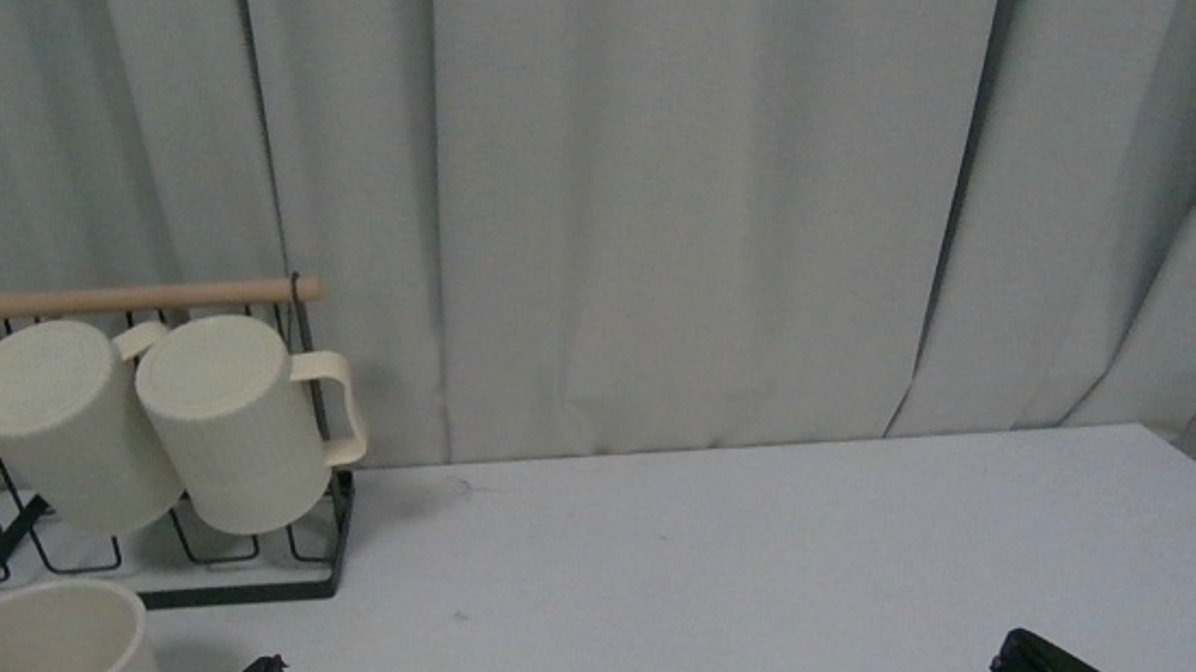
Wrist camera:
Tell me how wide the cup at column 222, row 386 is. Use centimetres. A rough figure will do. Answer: 10 cm wide.
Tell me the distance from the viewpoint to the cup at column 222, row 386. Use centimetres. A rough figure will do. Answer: About 42 cm.
